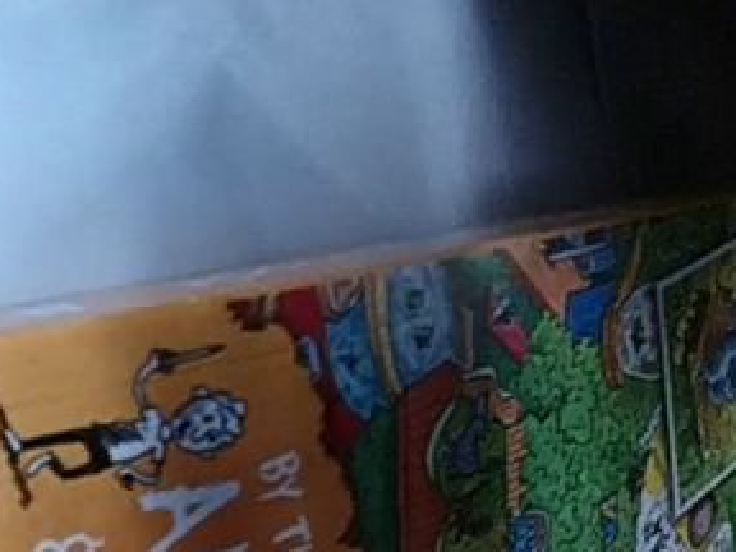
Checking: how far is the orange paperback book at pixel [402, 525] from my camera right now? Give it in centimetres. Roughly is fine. 10 cm from the camera.
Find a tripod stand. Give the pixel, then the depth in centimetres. I can't see the tripod stand here.
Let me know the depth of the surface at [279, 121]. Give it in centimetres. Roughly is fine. 11 cm or so.
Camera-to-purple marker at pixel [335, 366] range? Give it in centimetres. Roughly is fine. I can't answer that: there isn't a purple marker in the photo.
